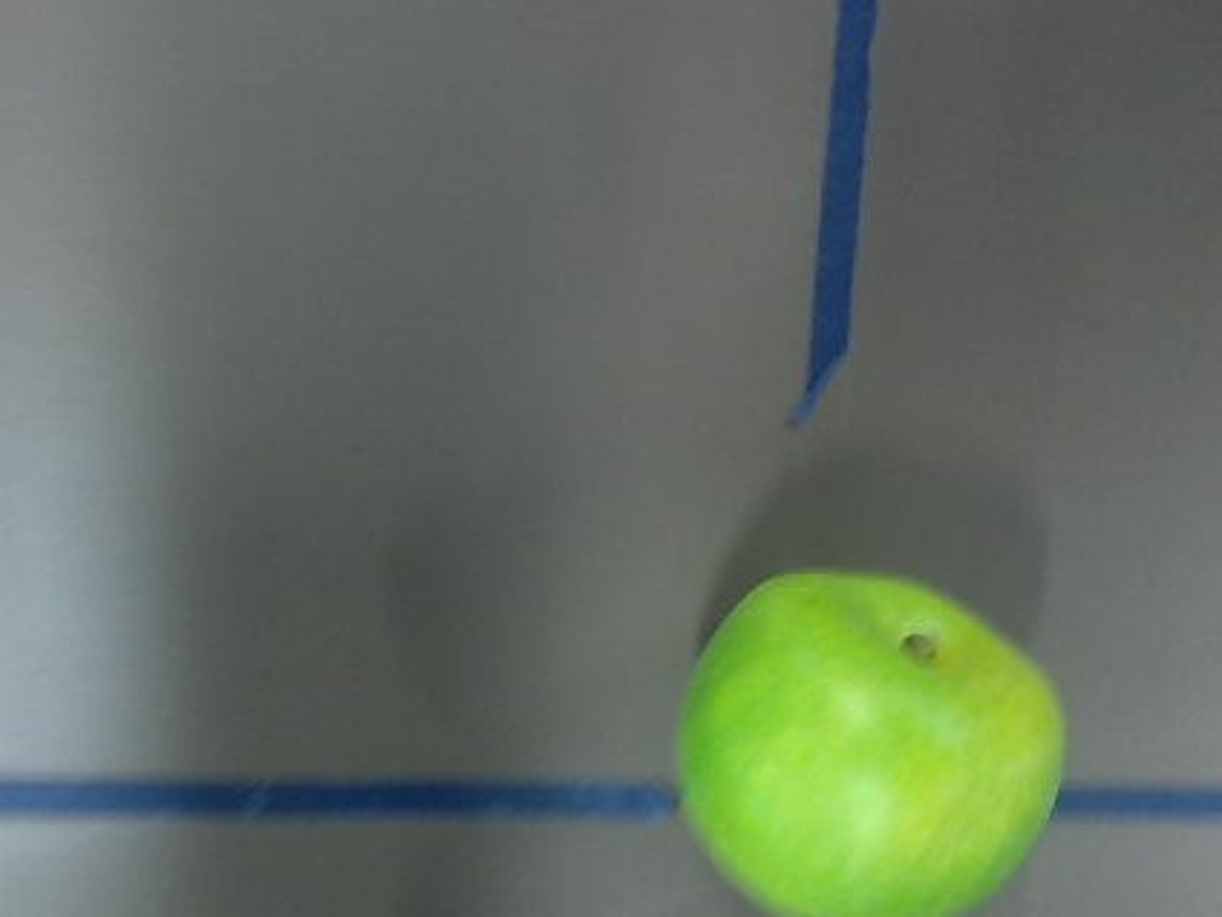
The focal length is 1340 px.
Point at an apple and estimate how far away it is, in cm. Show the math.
Position in the image: (868, 733)
Edge pixels: (703, 650), (1019, 861)
Apparent size = sqrt((1019 - 703)^2 + (861 - 650)^2) = 380 px
Real size ≈ 8.1 cm
Depth = focal length * real size / apparent size = 1340 * 8.1 / 380 = 28.6 cm
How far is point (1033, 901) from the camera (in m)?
0.36
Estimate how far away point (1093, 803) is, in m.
0.35
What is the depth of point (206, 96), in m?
0.30
